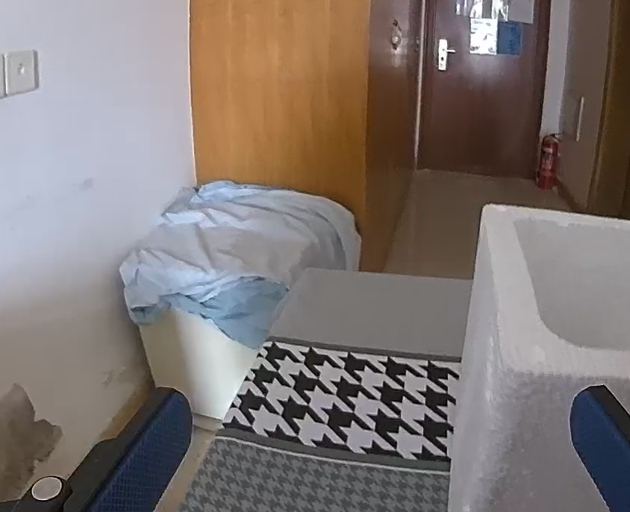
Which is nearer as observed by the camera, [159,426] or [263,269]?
[159,426]

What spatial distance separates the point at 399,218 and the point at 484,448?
2.623 metres

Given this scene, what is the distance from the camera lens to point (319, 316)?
0.471 metres

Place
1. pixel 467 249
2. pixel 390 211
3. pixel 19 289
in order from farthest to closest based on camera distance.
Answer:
pixel 467 249 → pixel 390 211 → pixel 19 289

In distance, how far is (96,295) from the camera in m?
1.103

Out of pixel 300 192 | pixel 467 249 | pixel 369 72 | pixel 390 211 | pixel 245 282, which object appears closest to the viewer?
pixel 245 282

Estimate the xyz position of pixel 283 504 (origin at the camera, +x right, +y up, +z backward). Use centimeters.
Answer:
(-2.5, -16.0, -26.7)

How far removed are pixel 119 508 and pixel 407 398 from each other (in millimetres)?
308

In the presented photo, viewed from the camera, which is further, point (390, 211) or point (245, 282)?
point (390, 211)

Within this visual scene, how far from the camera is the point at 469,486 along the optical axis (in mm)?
176

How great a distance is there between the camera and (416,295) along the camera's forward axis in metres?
0.504

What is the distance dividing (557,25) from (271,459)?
3.895 meters

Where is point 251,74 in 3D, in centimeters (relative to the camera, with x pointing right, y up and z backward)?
(-21.2, 56.6, -135.9)

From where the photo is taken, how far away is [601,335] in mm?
280

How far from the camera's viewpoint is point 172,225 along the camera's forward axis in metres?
1.329

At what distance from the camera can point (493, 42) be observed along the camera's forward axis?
3.224 metres

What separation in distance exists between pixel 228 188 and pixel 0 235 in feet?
2.683

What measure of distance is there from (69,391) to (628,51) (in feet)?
10.064

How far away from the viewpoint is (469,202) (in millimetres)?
3056

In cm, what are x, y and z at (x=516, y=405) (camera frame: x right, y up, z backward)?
(6.7, -5.2, -14.0)

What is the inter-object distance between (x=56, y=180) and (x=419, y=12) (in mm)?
2928

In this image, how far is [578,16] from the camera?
270.4 centimetres

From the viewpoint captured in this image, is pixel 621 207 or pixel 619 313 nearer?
pixel 619 313
